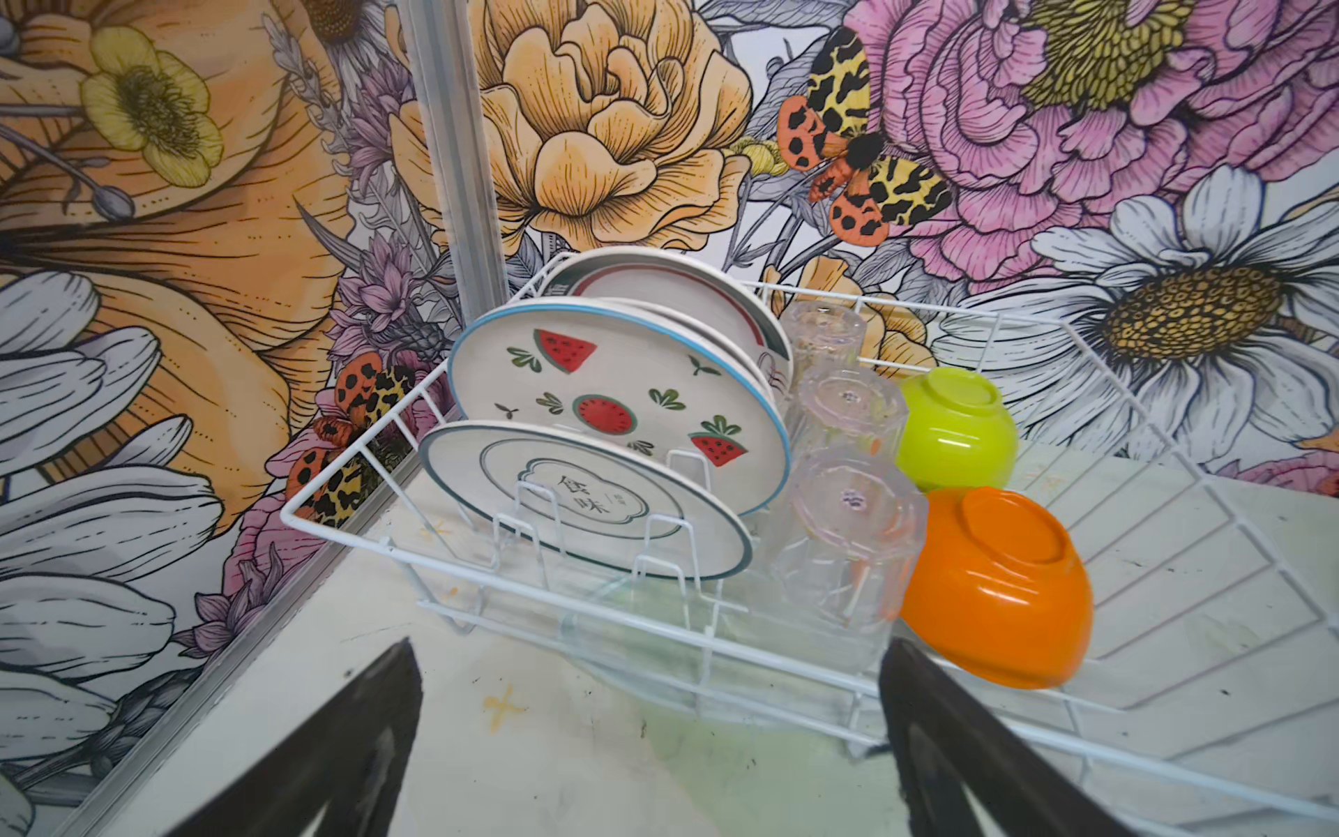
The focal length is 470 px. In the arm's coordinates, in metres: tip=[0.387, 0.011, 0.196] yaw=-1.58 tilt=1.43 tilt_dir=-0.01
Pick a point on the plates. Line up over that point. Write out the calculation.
Plates: pixel (579, 508)
Going straight down, the gripper lands: below the picture
Offset right in the picture ~ -0.036 m
Offset up in the picture ~ 0.149 m
Picture right, in the arm's axes = (cos(yaw), sin(yaw)) = (cos(-1.58), sin(-1.58)) = (-0.009, -1.000)
Picture up, in the arm's axes = (-sin(yaw), cos(yaw)) = (1.000, -0.009)
Move = offset right * picture right + offset up * picture up = -0.036 * (-0.009, -1.000) + 0.149 * (1.000, -0.009) = (0.149, 0.035) m
Goal = tip + move = (0.387, 0.011) + (0.149, 0.035) = (0.536, 0.046) m
Distance to move = sqrt(0.149**2 + 0.035**2) = 0.153 m
Already lined up (within 0.02 m)? 0.153 >= 0.02, so no
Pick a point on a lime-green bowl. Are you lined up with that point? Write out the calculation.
Lime-green bowl: pixel (956, 427)
Going straight down, the gripper lands: below the picture
Offset right in the picture ~ 0.235 m
Offset up in the picture ~ 0.228 m
Picture right, in the arm's axes = (cos(yaw), sin(yaw)) = (cos(-1.58), sin(-1.58)) = (-0.009, -1.000)
Picture up, in the arm's axes = (-sin(yaw), cos(yaw)) = (1.000, -0.009)
Move = offset right * picture right + offset up * picture up = 0.235 * (-0.009, -1.000) + 0.228 * (1.000, -0.009) = (0.226, -0.237) m
Goal = tip + move = (0.387, 0.011) + (0.226, -0.237) = (0.613, -0.226) m
Distance to move = sqrt(0.226**2 + (-0.237)**2) = 0.327 m
Lined up (within 0.02 m)? 0.327 >= 0.02, so no
